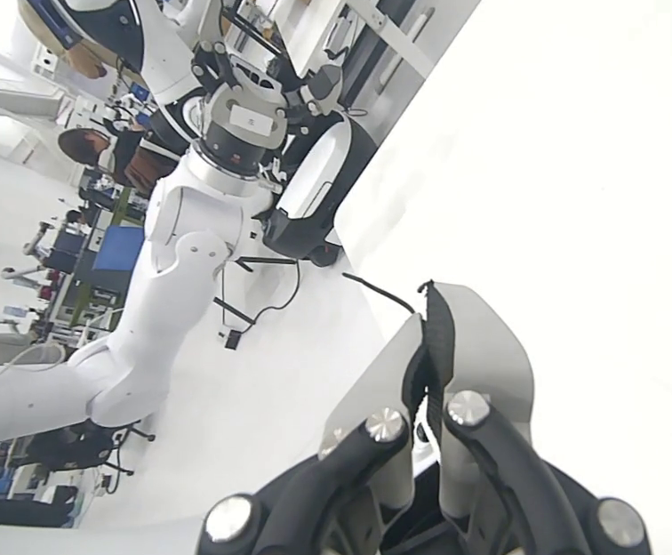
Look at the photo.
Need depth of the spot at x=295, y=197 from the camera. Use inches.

76.5 inches

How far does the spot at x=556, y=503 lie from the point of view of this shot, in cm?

6.0 centimetres

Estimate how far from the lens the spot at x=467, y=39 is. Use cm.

55.4 centimetres

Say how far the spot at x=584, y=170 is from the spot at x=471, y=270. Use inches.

5.5 inches

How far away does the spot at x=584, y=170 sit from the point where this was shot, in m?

0.324 metres

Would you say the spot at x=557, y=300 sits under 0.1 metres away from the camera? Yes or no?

no

